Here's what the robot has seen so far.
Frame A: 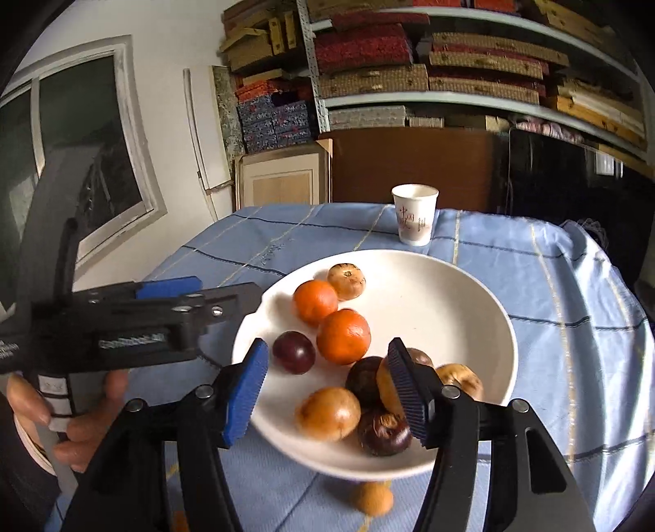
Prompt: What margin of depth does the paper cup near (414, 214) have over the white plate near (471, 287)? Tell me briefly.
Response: Close to 11.1 centimetres.

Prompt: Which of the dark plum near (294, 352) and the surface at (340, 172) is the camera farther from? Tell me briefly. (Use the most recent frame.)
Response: The surface at (340, 172).

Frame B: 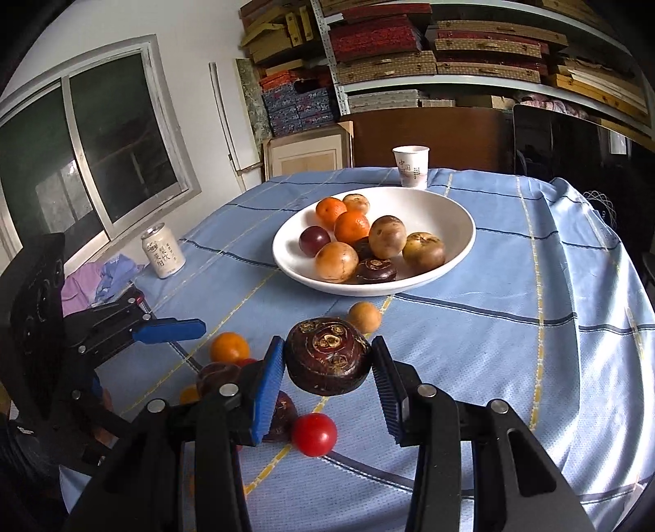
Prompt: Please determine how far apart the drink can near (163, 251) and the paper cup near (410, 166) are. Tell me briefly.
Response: Close to 48.1 centimetres.

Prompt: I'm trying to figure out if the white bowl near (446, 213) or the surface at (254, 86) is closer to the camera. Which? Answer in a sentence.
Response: The nearer one is the white bowl near (446, 213).

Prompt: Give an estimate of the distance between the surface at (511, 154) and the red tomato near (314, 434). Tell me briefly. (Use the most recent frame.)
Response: About 132.0 centimetres apart.

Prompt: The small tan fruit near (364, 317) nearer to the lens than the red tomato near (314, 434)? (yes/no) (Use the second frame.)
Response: No

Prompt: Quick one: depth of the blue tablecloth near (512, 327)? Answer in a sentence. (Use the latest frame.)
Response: It's 18.1 centimetres away.

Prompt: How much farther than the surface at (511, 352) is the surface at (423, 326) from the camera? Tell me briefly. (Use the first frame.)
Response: Something like 8.1 centimetres.

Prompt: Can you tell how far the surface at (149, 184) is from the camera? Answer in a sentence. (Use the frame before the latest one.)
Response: The depth is 105.5 centimetres.

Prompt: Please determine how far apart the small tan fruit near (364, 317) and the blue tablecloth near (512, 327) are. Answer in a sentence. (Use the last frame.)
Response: The distance is about 13.9 centimetres.

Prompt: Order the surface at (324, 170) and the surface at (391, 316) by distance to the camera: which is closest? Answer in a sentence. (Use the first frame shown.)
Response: The nearer one is the surface at (391, 316).

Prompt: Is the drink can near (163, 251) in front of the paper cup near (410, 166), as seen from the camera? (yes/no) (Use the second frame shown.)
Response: Yes

